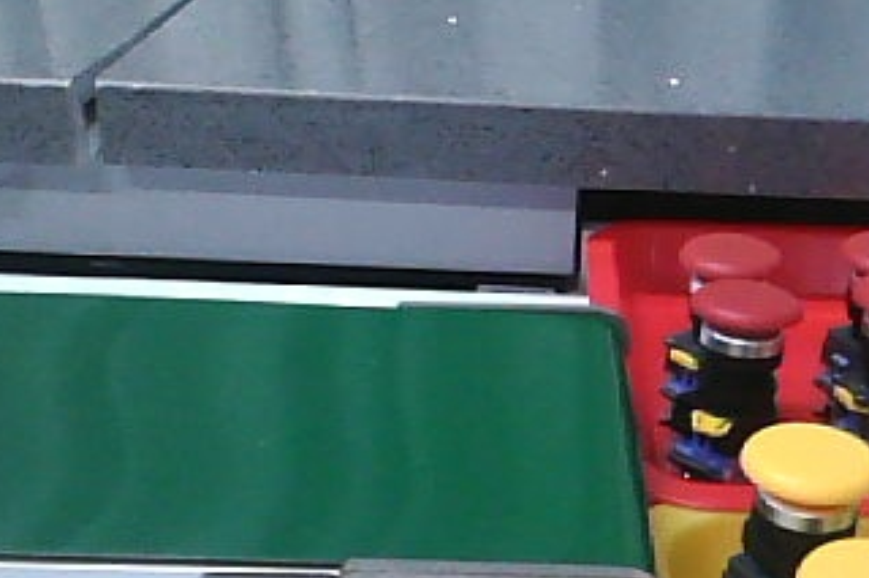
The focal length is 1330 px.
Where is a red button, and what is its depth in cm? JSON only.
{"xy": [753, 310], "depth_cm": 45.1}
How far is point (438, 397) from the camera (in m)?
0.404
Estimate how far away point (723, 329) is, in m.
0.452
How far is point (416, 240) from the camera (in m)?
0.644
